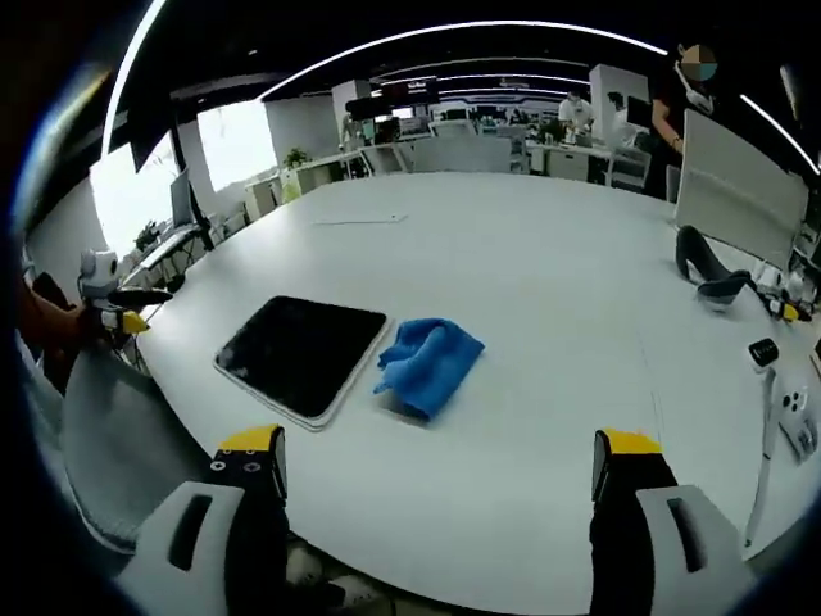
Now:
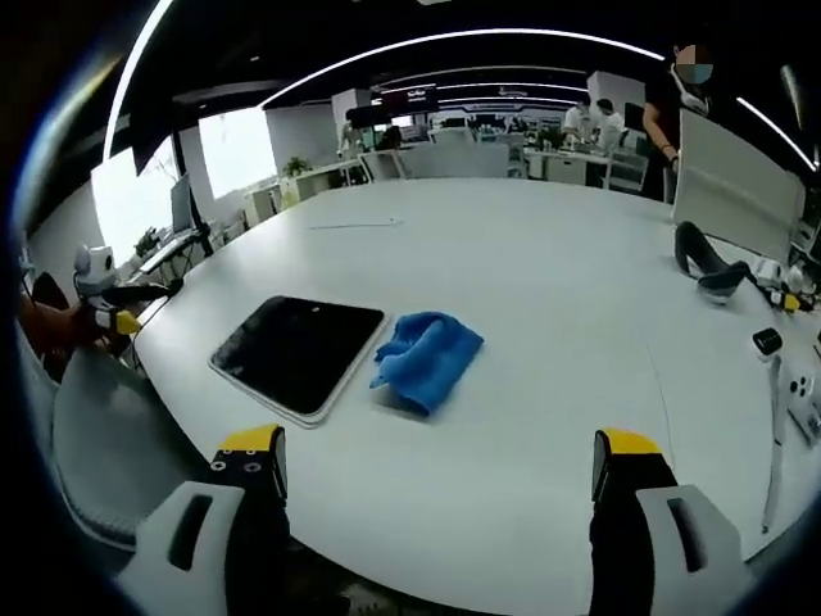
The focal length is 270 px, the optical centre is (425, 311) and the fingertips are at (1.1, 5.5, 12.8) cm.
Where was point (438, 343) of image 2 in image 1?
[439, 349]
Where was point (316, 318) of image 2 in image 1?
[319, 320]
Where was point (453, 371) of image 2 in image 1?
[454, 376]
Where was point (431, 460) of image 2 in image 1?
[433, 462]
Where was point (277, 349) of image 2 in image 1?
[281, 352]
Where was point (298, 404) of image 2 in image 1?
[303, 407]
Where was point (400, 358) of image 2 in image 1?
[403, 365]
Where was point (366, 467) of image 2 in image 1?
[371, 469]
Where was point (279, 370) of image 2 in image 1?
[283, 373]
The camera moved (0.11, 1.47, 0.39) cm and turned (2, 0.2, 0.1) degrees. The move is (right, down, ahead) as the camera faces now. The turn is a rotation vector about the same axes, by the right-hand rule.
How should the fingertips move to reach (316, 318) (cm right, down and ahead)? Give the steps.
In image 1: (319, 320)
Lens distortion: small
Without the rotation = (319, 320) rotated by (-2, -0.2, -0.1) degrees = (318, 330)
Disparity in y = 330 - 318 = 12 px
Pixels from centre = 330 - 311 = 19 px
Depth = (focal length * move down - pixels from centre * move ahead) / disparity = (270 * 1.47 - 19 * 0.39) / 12 = (396.9 - 7.41) / 12 = 389.49 / 12 = 32.5 cm
Right of the camera ~ -13.9 cm
Down from the camera ~ 1.0 cm
Offset = (right, down, depth) - fingertips = (-13.9, 1.0, 32.5) - (1.1, 5.5, 12.8) = (-15.0, -4.5, 19.7) cm
If I closed now, would that point be between the fingertips? no
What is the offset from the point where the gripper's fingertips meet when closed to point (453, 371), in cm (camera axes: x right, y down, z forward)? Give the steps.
In image 1: (454, 376)
Lens distortion: small
Without the rotation = (454, 376) rotated by (-2, -0.2, -0.1) degrees = (453, 386)
Disparity in y = 386 - 371 = 15 px
Pixels from centre = 386 - 311 = 75 px
Depth = (focal length * move down - pixels from centre * move ahead) / disparity = (270 * 1.47 - 75 * 0.39) / 15 = (396.9 - 29.25) / 15 = 367.65 / 15 = 24.5 cm
Right of the camera ~ 2.6 cm
Down from the camera ~ 5.6 cm
Offset = (right, down, depth) - fingertips = (2.6, 5.6, 24.5) - (1.1, 5.5, 12.8) = (1.5, 0.1, 11.7) cm
If I closed now, would that point be between the fingertips? no
